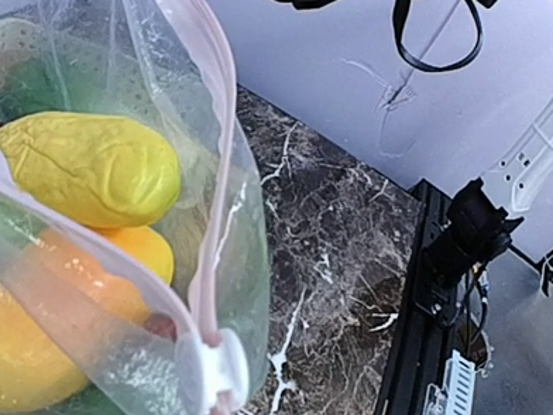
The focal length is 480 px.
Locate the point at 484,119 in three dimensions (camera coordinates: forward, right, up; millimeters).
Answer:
(736, 340, 146)

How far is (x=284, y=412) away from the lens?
0.40 m

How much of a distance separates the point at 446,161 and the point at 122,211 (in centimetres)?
72.0

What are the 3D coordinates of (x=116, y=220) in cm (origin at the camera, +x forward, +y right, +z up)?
(17.3, -5.9, -0.5)

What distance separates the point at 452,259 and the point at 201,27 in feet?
1.75

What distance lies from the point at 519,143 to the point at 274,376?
371mm

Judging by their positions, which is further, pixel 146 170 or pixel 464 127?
pixel 464 127

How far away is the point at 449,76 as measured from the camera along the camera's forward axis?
71.8 cm

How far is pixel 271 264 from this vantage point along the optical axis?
0.52 m

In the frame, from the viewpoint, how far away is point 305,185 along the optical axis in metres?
0.65

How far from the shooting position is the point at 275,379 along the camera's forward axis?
1.372ft

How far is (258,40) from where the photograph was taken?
78.5cm

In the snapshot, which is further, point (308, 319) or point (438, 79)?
point (438, 79)

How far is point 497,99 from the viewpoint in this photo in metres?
0.71

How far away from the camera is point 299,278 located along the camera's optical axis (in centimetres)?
52.3

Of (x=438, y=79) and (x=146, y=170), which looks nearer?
(x=146, y=170)

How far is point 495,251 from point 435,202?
231mm
